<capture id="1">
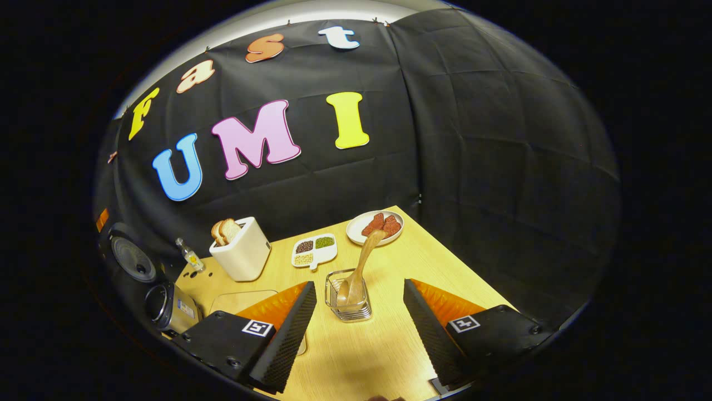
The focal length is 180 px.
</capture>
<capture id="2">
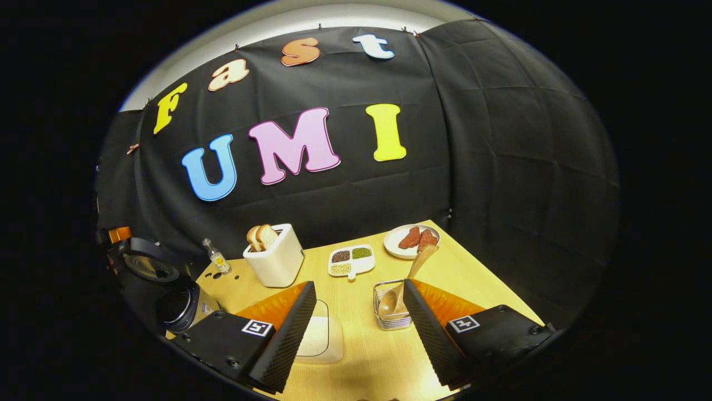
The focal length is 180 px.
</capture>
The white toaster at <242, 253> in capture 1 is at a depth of 44 centimetres.
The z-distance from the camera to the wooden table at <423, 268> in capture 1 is 41 centimetres.
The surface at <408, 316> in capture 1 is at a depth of 29 centimetres.
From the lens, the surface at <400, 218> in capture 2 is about 92 centimetres away.
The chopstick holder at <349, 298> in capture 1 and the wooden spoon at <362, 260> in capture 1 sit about 8 centimetres from each other.
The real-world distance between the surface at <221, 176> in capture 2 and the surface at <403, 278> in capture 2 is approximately 86 centimetres.
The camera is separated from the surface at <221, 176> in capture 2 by 63 centimetres.
